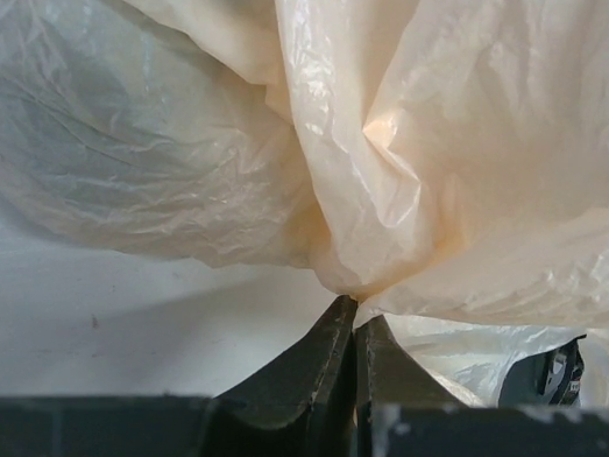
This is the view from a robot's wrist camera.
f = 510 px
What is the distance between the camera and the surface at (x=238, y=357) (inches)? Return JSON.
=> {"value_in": 7.0}
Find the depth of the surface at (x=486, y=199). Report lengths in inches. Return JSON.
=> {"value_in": 5.2}
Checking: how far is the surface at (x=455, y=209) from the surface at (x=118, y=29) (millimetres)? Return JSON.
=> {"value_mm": 89}
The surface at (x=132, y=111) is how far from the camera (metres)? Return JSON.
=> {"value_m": 0.119}
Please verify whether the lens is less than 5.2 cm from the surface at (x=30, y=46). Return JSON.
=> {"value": false}
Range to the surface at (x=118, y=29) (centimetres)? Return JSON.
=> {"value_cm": 11.0}
